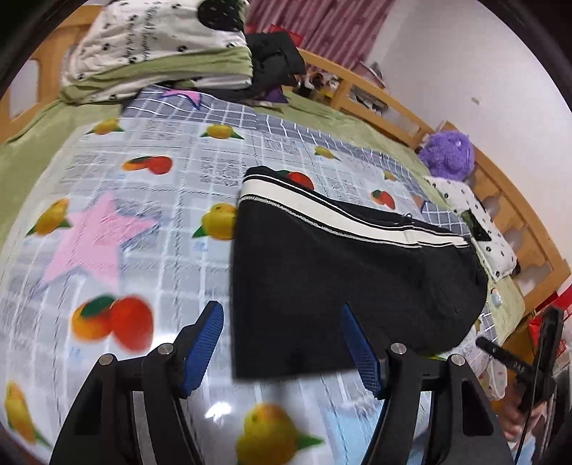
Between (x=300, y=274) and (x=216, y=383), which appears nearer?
(x=216, y=383)

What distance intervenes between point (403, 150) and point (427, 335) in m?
1.229

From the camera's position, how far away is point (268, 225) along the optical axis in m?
0.246

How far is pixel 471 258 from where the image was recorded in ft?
1.369

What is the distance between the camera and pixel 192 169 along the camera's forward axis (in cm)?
29.9

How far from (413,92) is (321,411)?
2.261m

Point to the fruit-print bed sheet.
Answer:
(107,222)

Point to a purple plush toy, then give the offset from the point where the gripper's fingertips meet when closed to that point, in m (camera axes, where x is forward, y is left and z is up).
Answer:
(447,154), offset (0.829, -0.996, 0.605)

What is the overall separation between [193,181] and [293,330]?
0.773 feet

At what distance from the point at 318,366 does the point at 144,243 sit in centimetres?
21.4

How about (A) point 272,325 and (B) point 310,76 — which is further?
(B) point 310,76

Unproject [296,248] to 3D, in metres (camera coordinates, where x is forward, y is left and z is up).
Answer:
(0.244, -0.016, 0.000)

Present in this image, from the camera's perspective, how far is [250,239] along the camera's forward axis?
230 mm

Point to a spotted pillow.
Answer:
(476, 222)

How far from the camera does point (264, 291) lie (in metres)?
0.202

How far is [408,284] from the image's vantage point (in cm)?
29.4

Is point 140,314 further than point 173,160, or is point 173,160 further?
point 173,160

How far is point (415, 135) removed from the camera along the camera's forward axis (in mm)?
1117

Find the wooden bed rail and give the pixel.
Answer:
(393,111)

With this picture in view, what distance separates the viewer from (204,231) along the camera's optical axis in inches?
9.47

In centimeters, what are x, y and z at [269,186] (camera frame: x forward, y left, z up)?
(27.8, 1.7, 8.1)
